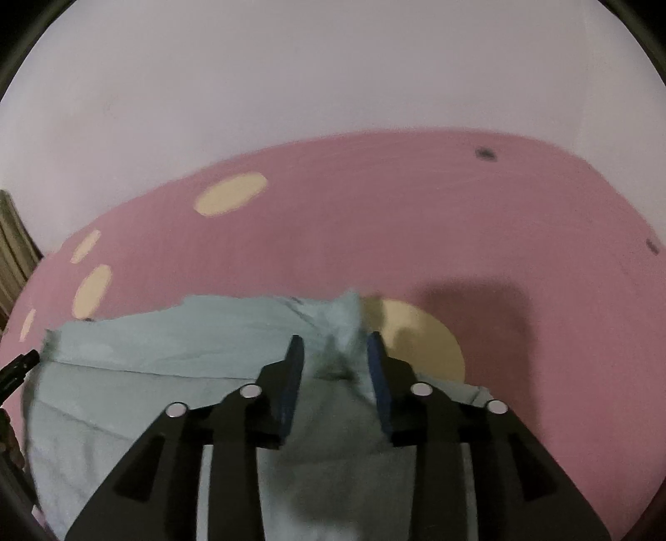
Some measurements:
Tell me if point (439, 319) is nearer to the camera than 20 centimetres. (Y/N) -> Y
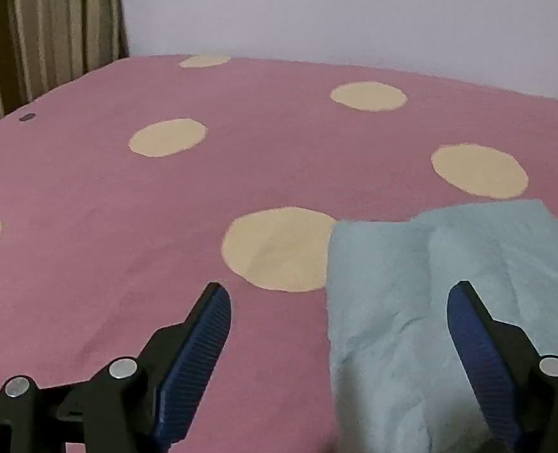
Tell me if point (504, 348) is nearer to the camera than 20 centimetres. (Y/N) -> Y
